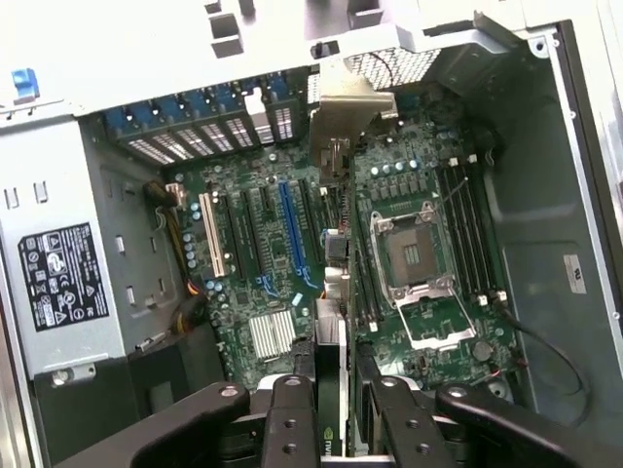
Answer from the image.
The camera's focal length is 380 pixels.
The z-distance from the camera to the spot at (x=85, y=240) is 0.25 m.
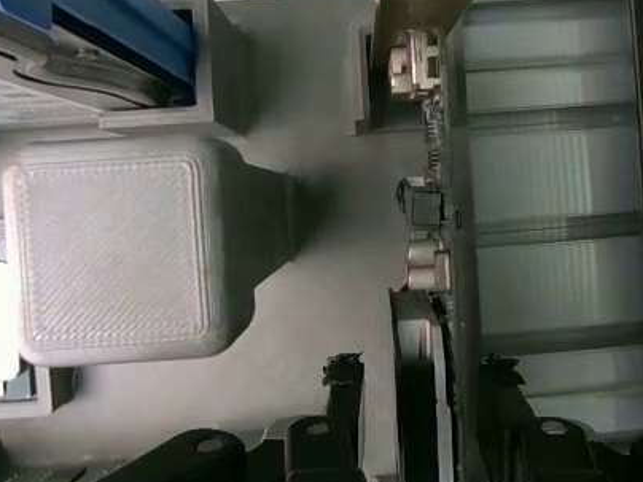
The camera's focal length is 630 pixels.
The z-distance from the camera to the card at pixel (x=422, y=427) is 0.15 m.
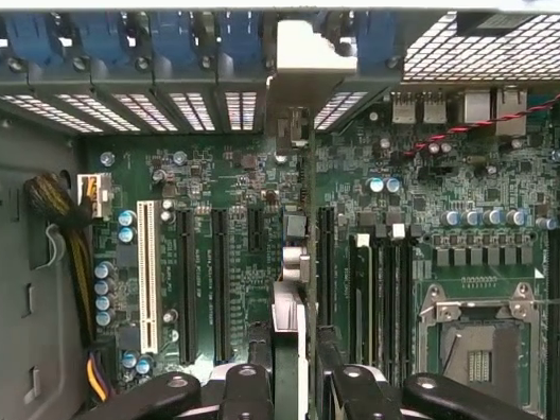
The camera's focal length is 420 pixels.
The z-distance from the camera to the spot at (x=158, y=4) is 0.09 m.
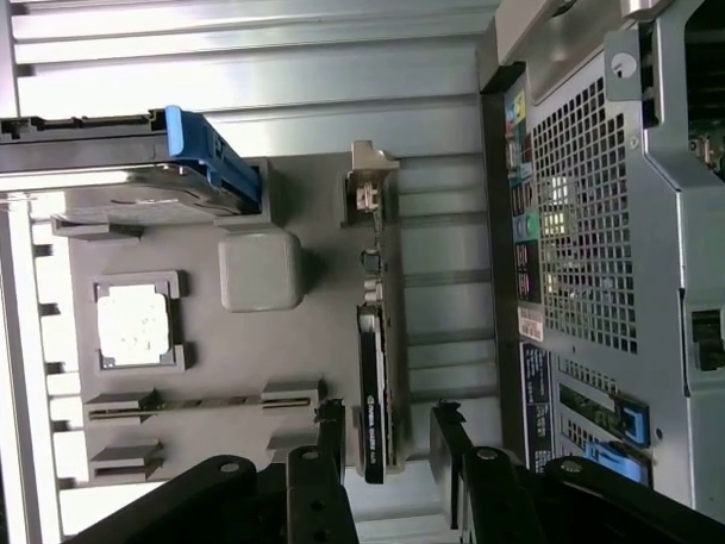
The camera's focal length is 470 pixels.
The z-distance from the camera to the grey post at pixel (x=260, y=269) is 0.17 m.
